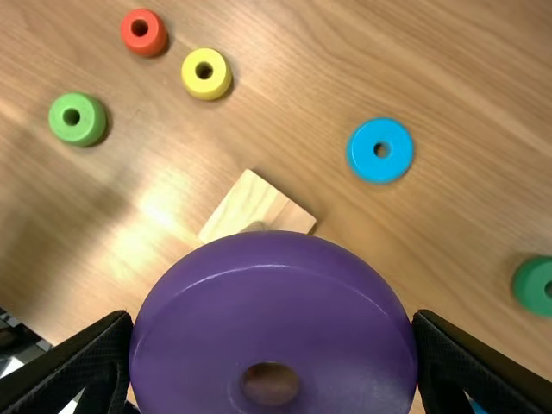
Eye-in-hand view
Compare the depth of point (341,306) and point (442,158). Which is farther?
a. point (442,158)
b. point (341,306)
a
Which is the more distant of point (242,385) and point (525,207)?
a. point (525,207)
b. point (242,385)
a
In this picture, how far from the camera is point (341,383)?
a. 144mm
b. 81mm
c. 256mm
b
Point (303,199) or point (230,287), farther from camera?
a. point (303,199)
b. point (230,287)
a
